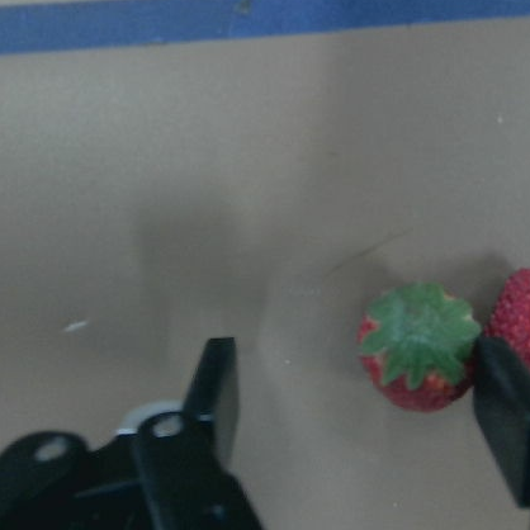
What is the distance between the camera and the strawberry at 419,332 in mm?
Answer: 142mm
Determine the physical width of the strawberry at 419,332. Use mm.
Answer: 28mm
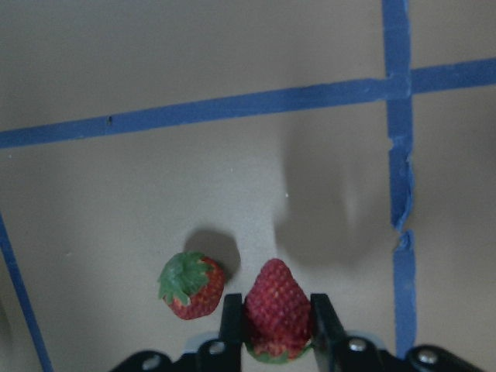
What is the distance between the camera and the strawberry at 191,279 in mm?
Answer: 168mm
